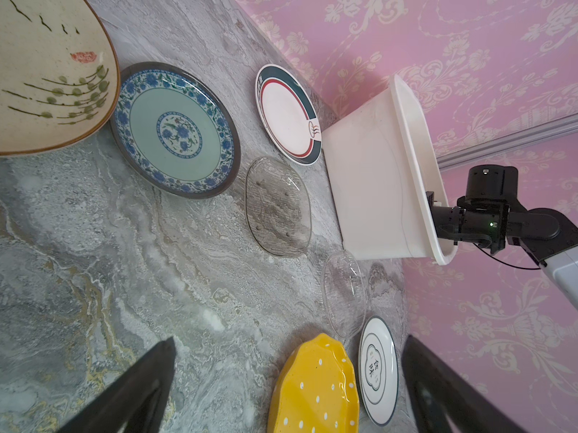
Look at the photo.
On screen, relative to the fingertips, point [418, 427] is lower.
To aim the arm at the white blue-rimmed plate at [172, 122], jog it 132 mm left and 48 mm up.
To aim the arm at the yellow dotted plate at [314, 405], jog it 39 mm right and 300 mm down.
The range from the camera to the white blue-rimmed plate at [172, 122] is 284 mm.
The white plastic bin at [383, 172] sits 461 mm from the camera.
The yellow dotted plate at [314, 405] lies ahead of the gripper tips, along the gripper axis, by 135 mm.
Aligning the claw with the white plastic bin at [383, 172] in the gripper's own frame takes 186 mm right and 55 mm down.
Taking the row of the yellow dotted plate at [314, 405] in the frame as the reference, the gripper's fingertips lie above it.
